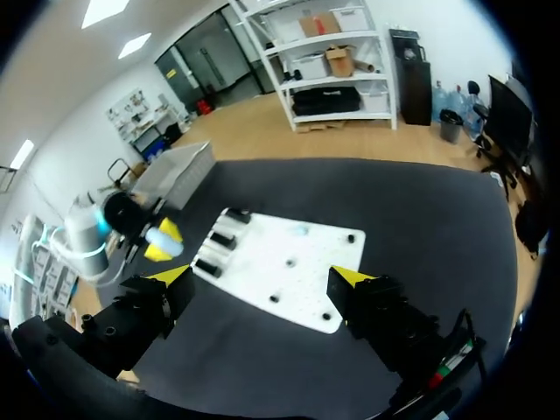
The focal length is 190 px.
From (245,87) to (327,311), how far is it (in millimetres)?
4250

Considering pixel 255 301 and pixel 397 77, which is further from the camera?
pixel 397 77

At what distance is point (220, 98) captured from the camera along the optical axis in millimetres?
3795

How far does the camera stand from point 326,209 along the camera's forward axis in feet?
1.049

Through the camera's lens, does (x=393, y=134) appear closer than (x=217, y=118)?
Yes

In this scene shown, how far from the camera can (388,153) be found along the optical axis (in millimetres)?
1281

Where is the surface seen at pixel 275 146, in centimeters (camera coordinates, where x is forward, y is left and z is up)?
(192.6, -7.6, 62.2)

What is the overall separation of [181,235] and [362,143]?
164.2cm

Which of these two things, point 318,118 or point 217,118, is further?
point 217,118

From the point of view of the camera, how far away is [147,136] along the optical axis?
3112 millimetres

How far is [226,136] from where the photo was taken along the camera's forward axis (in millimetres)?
2637

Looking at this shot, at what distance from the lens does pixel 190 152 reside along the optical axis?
2.081 feet

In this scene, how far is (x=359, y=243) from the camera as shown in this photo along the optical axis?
251 mm

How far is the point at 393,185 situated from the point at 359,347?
281 millimetres

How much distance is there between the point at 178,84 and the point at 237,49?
1.807m

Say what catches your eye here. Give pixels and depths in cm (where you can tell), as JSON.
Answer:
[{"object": "board", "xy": [290, 262], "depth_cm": 27.2}, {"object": "box", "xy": [176, 171]}]

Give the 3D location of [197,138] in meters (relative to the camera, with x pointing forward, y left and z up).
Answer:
(3.164, 1.332, 1.240)

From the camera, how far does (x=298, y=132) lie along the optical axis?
1955mm
